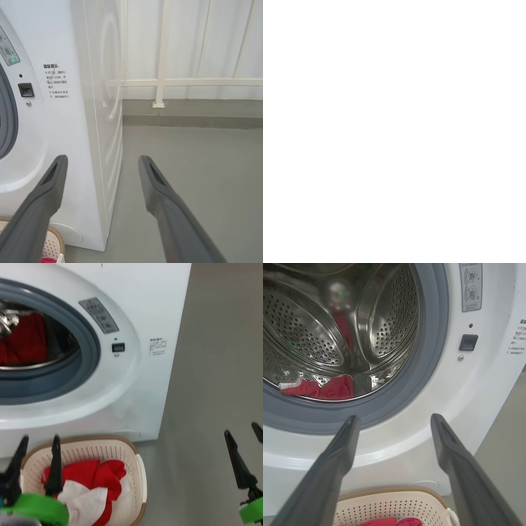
I want to know how far the white railing at (163,55) is from the spot at (55,243).
Answer:
109.3 cm
Please give distance of the spot at (192,119) from the spot at (128,73).
Answer:
51.0 cm
What's the z-distance of the spot at (55,243) from the camera?
Answer:
40.5 cm
Give the 3D distance separating the spot at (184,128) and the spot at (245,149).
Answer:
32.8 cm
Is the spot at (192,119) farther from the camera than the spot at (224,148), or is it the other way around?
Answer:
the spot at (192,119)
What depth would a depth sensor at the camera report for the spot at (221,183)?
Answer:
77.1 cm
Please tell me the depth of the white railing at (163,55) as seen from the camera.
Answer:
113.2 cm
